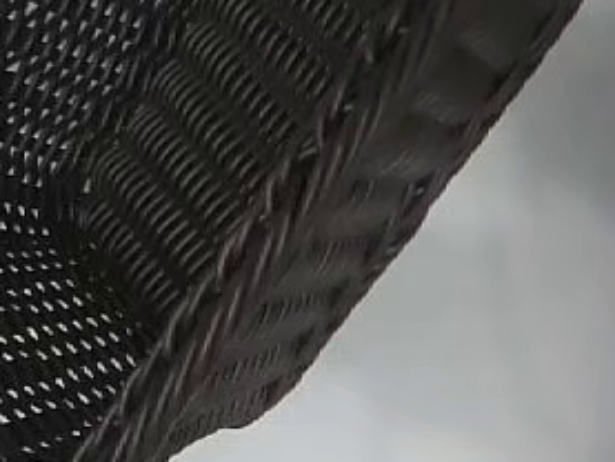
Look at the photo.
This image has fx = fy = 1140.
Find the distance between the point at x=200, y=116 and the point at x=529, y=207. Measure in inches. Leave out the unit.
5.0

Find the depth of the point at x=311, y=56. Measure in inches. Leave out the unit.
15.1

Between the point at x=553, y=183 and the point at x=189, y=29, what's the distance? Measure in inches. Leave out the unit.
5.8

